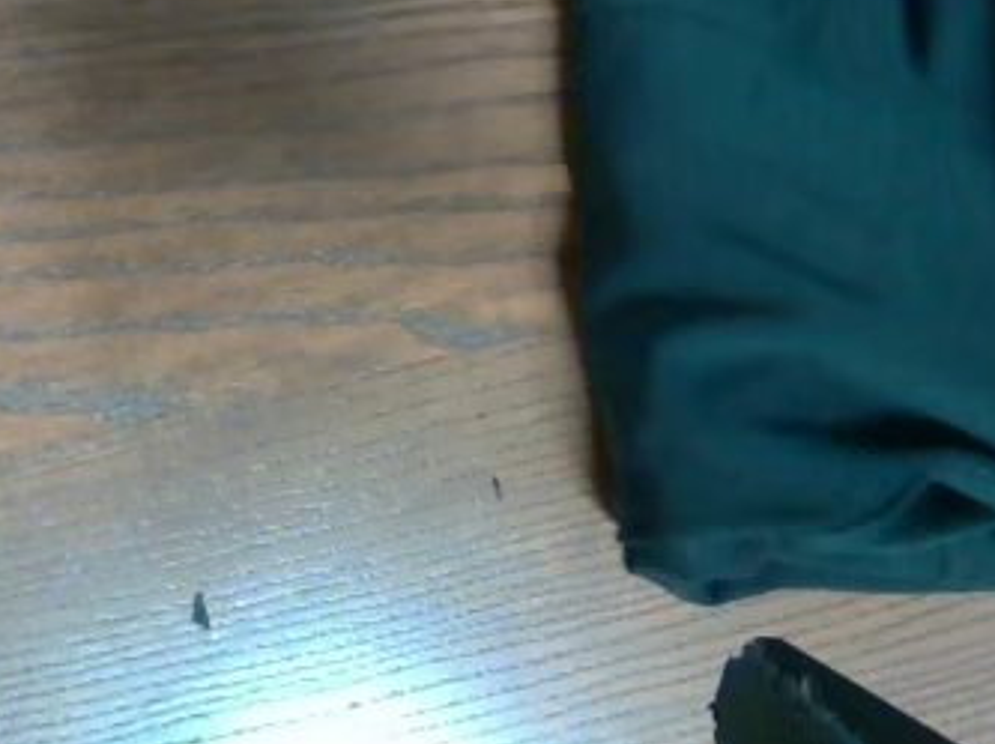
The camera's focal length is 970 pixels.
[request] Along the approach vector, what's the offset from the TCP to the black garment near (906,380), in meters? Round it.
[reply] Roughly 0.15 m ahead of the tips.
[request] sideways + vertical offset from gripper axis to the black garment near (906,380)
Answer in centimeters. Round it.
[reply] The alignment correction needed for the black garment near (906,380) in the gripper's own frame is 14 cm right and 5 cm down.
